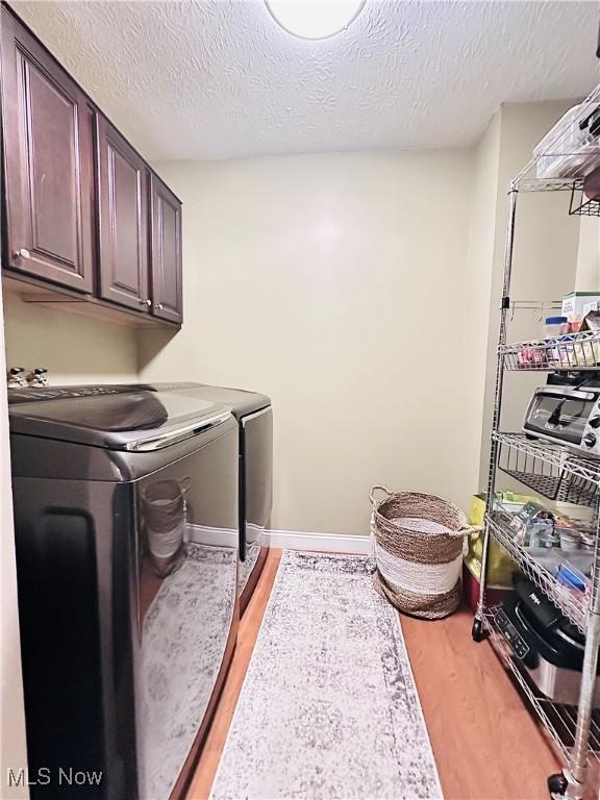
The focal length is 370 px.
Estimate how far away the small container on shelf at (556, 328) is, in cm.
127.9
